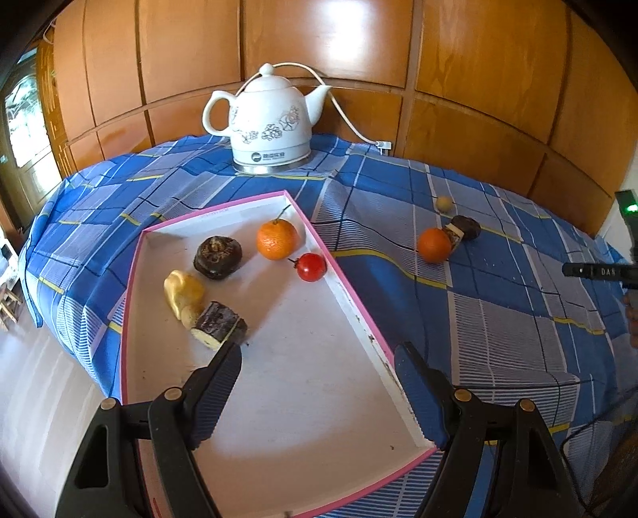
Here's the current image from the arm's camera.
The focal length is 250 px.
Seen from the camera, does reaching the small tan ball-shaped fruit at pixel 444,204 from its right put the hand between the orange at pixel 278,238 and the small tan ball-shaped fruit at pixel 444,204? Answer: No
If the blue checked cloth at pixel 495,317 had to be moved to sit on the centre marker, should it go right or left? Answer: Left
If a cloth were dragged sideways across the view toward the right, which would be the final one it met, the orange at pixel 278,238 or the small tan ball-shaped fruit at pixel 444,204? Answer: The small tan ball-shaped fruit
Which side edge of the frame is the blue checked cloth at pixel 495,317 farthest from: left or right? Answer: Left
